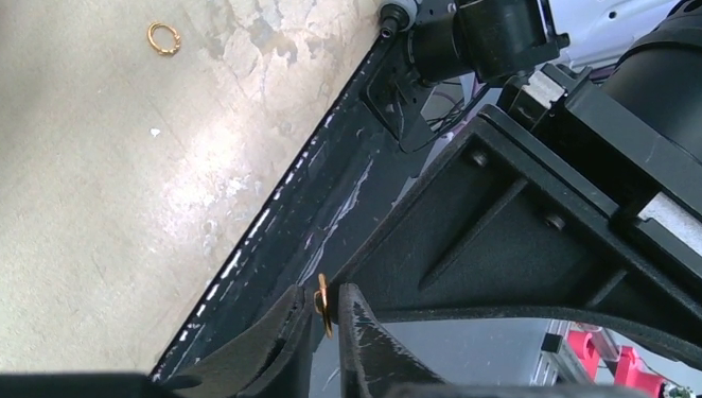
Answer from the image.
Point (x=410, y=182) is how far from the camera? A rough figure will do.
481 millimetres
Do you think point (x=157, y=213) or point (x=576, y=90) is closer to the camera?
Point (x=576, y=90)
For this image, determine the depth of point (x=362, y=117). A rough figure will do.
438 millimetres
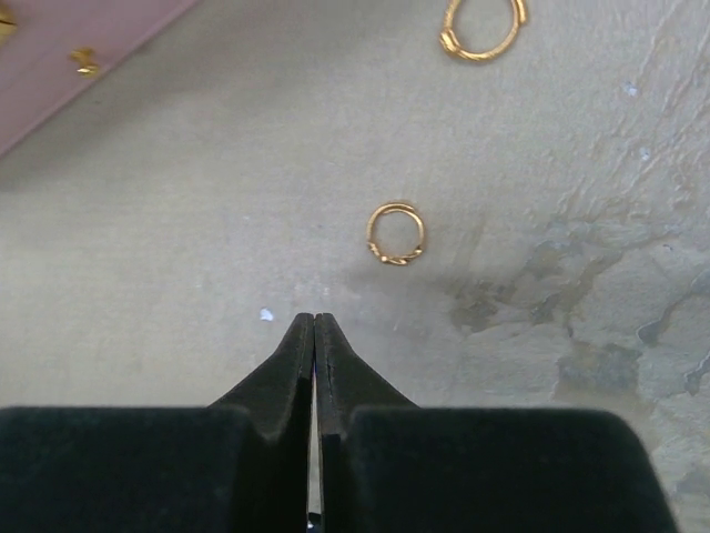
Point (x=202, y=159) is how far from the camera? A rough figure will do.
182 millimetres
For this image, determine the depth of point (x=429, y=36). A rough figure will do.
152 millimetres
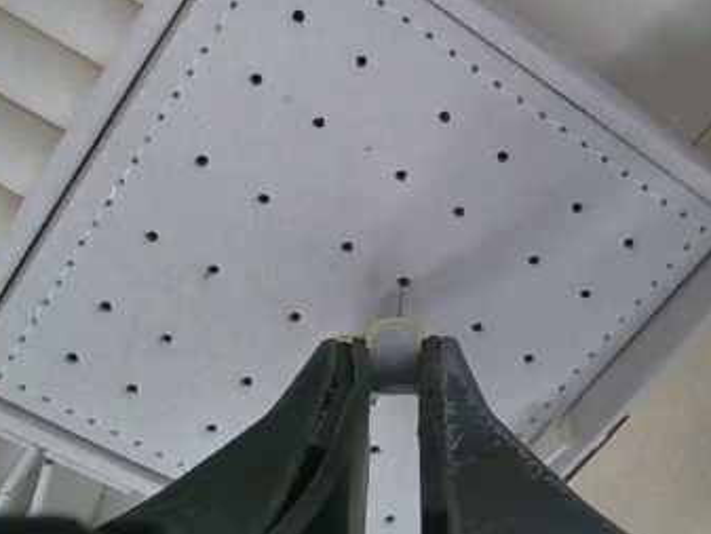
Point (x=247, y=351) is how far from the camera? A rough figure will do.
166 millimetres
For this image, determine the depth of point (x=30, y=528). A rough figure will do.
35 millimetres
